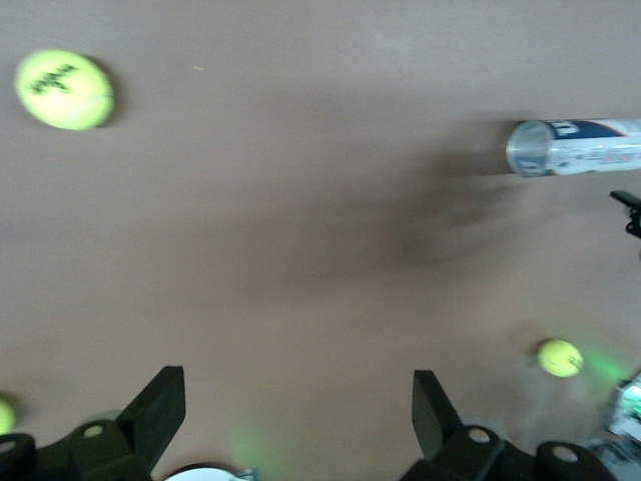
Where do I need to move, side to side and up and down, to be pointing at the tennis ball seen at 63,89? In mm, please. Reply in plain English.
About 212 mm to the left and 180 mm up.

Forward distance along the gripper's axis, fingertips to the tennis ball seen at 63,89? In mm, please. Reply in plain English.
About 181 mm, forward only.

